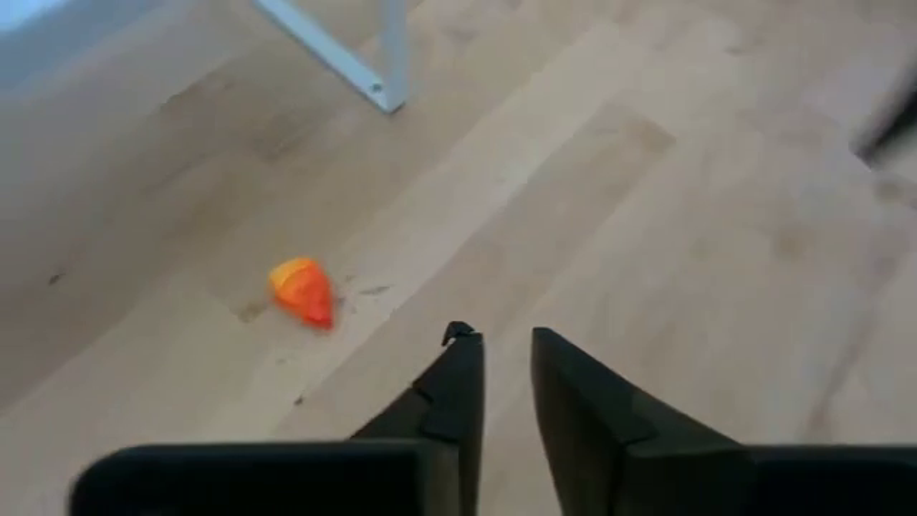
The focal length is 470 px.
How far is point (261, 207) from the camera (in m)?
0.247
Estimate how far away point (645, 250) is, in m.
0.254
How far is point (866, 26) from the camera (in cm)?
33.4
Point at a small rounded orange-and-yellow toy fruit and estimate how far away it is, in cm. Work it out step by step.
Location: (301, 284)
Opposite edges: (301, 258), (301, 318)
Size in the image = 318 - 258 = 60 px
True size ~ 2.8 cm
Distance from the camera = focal length * true size / size in the image = 470 * 2.8 / 60 = 21.9 cm
